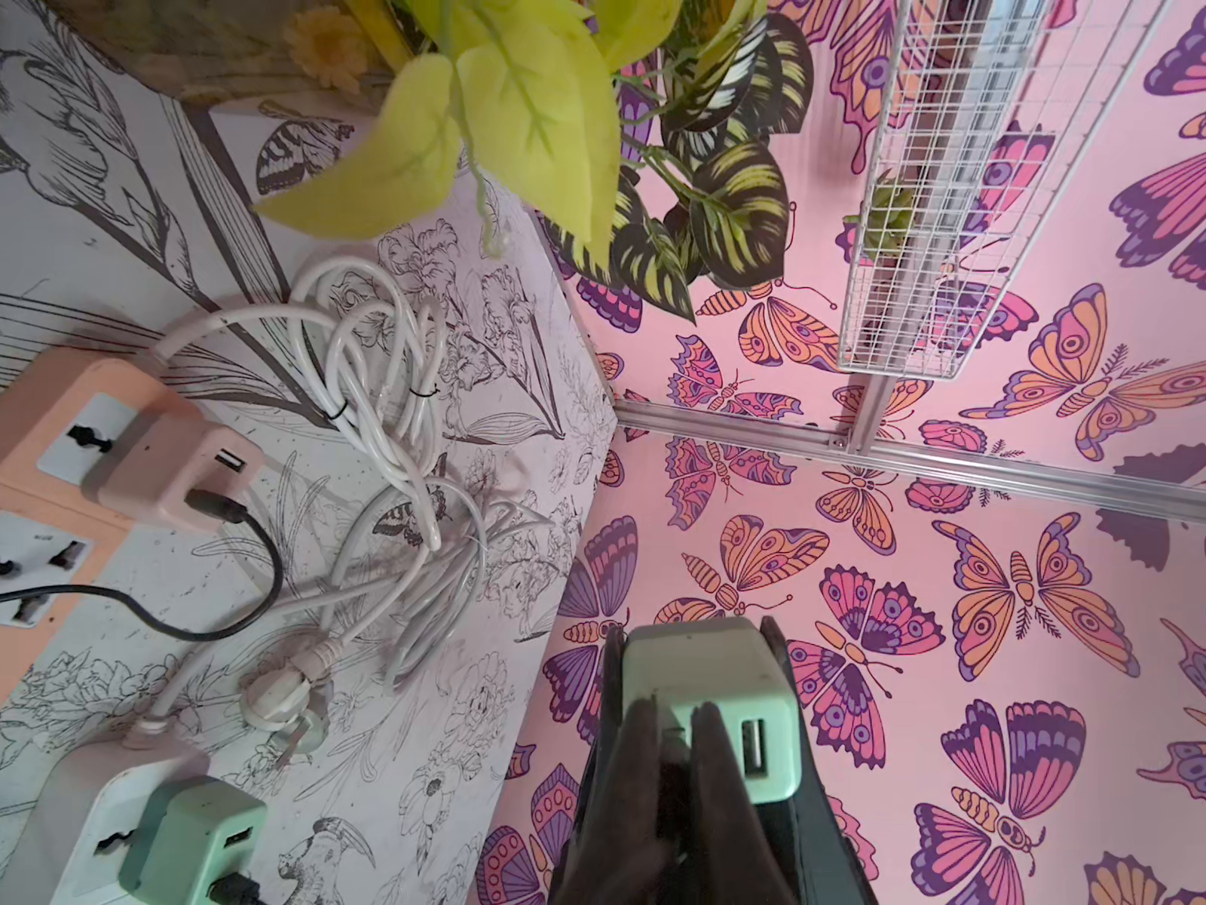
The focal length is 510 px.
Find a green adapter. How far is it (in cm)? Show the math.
Pixel: (194, 840)
Opposite edges: (139, 823), (244, 868)
Size in the image = √((244 − 139)² + (868 − 823)²) = 114 px
Actual size ≈ 5.1 cm
Distance = focal length × actual size ÷ size in the image = 510 × 5.1 ÷ 114 = 22.8 cm
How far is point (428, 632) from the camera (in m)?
0.449
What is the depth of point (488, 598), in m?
0.560
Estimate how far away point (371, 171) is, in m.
0.099
